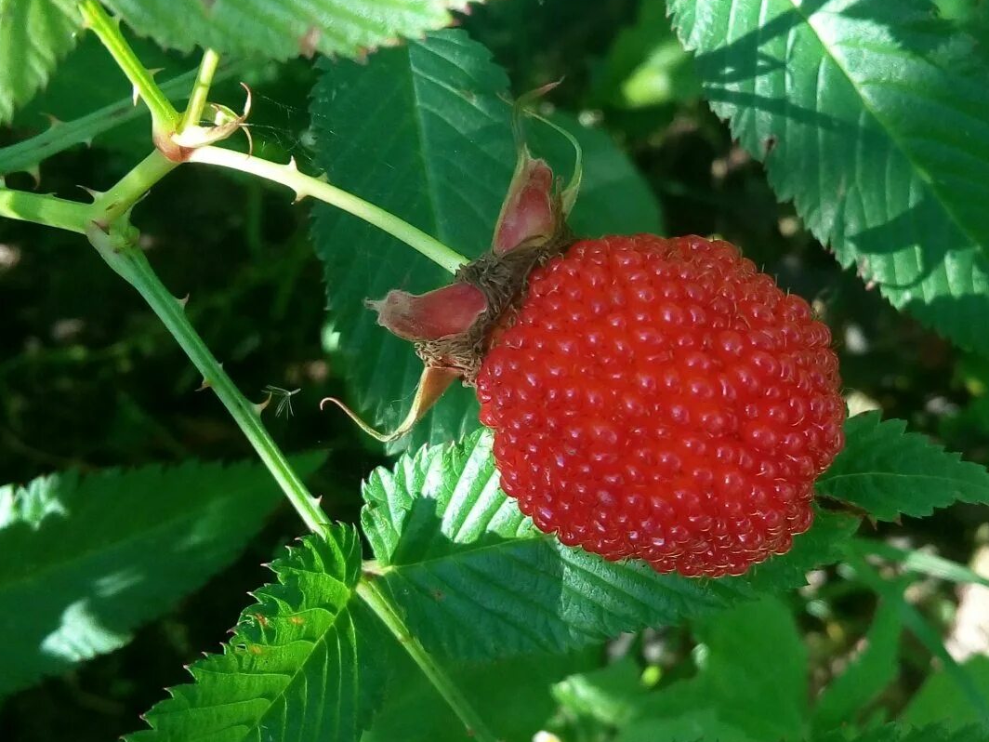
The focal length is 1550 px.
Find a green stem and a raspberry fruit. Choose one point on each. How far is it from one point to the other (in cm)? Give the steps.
Green stem: pixel (369, 587), depth ≈ 13.7 cm
Raspberry fruit: pixel (663, 403), depth ≈ 12.3 cm
Difference across the image ≈ 3.0 cm
Depth difference = 13.7 - 12.3 = 1.4 cm
Distance = √(difference across the image² + depth difference²) = √(3.0² + 1.4²) = 3.3 cm
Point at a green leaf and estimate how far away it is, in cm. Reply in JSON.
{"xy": [525, 567], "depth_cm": 14.1}
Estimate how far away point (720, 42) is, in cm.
16.0
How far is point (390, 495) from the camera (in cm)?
14.2
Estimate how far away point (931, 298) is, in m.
0.164
